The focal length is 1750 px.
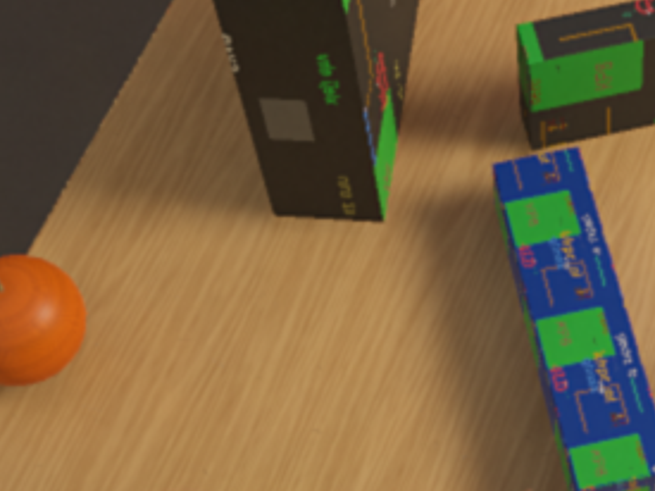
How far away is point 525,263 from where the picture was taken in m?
0.846

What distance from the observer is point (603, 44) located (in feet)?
2.829

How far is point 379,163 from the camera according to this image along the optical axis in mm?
888

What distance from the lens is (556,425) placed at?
32.17 inches

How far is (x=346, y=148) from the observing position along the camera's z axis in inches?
33.91

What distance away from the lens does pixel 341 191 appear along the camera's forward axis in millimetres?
896

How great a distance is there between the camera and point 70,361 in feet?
2.871

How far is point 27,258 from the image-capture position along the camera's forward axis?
0.871m

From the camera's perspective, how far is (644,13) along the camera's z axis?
2.853ft
